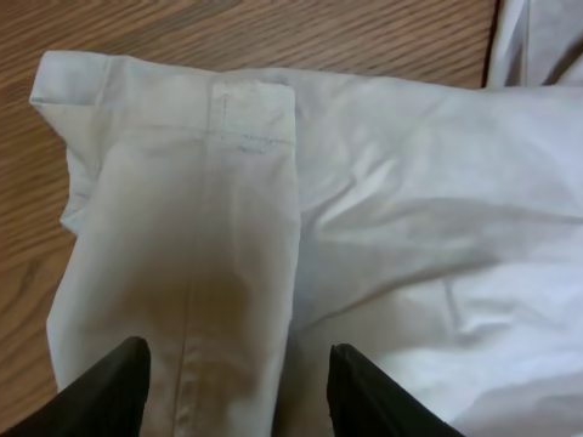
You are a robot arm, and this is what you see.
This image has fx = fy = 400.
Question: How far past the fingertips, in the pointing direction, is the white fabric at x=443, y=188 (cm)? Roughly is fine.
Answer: About 8 centimeters

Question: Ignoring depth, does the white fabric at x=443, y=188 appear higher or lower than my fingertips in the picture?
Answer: Higher

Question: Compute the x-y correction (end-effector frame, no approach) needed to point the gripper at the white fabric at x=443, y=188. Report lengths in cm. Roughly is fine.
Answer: Right by 8 centimeters, up by 1 centimeter

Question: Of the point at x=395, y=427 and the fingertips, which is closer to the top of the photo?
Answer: The fingertips

